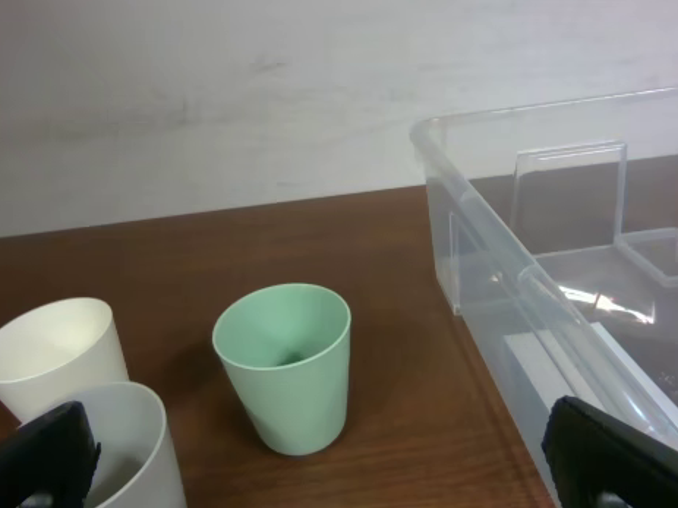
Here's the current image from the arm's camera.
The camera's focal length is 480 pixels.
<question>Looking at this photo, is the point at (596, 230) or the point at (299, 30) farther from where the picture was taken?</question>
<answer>the point at (299, 30)</answer>
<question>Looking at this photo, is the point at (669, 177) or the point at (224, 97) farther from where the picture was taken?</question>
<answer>the point at (224, 97)</answer>
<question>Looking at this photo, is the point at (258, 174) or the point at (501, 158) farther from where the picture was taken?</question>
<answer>the point at (258, 174)</answer>
